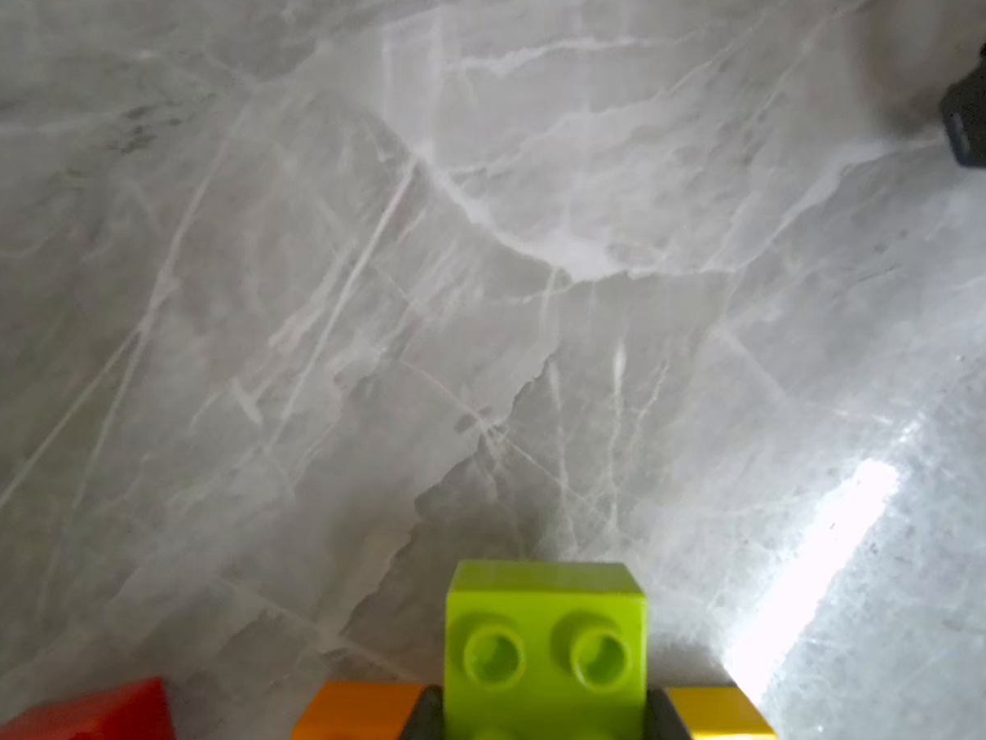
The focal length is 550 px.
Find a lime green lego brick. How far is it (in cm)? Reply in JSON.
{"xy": [546, 627], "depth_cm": 8.5}
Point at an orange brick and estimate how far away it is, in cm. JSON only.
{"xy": [356, 715], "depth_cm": 11.1}
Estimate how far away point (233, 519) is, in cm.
12.5
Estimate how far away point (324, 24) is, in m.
0.126
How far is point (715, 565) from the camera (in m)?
0.129
